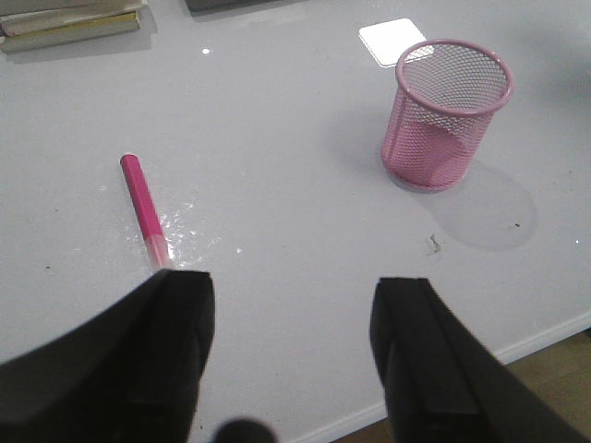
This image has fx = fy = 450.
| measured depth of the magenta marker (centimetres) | 37.5 |
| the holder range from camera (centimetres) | 33.0 |
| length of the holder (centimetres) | 12.4 |
